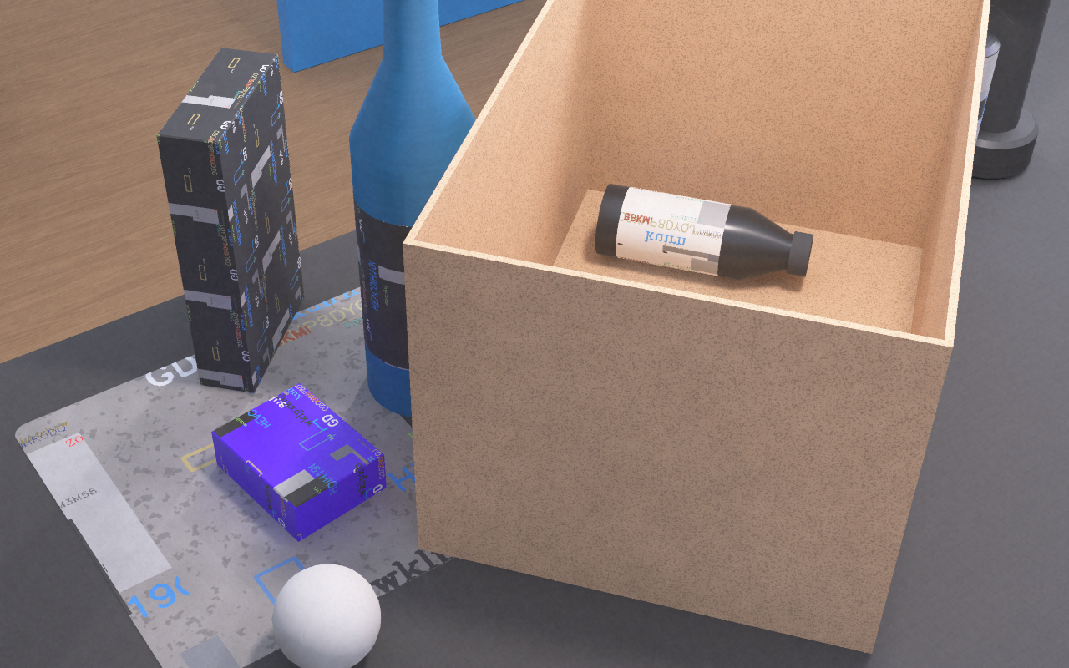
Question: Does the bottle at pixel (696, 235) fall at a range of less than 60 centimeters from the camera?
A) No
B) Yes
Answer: A

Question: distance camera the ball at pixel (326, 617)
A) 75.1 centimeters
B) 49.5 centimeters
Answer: A

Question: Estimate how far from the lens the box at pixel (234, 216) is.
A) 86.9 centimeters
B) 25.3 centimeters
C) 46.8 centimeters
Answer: A

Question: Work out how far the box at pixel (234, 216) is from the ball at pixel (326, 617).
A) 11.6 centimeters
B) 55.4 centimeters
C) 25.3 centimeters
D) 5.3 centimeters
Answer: C

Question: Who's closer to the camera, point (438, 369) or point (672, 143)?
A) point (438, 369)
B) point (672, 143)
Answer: A

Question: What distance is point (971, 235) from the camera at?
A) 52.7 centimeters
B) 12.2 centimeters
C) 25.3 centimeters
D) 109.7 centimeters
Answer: D

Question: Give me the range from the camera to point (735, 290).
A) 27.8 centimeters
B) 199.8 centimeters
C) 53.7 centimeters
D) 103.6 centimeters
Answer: D

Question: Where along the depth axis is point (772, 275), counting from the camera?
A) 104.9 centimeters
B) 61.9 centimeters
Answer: A

